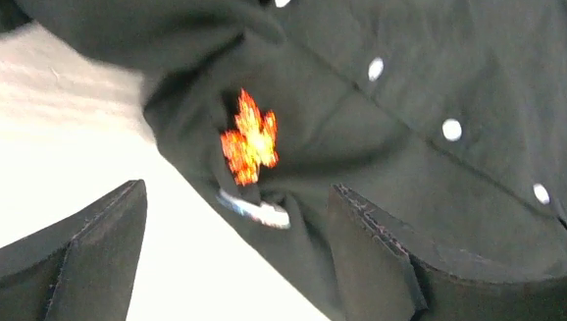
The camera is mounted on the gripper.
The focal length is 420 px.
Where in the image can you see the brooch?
(250, 138)
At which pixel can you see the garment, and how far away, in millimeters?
(435, 27), 273 millimeters
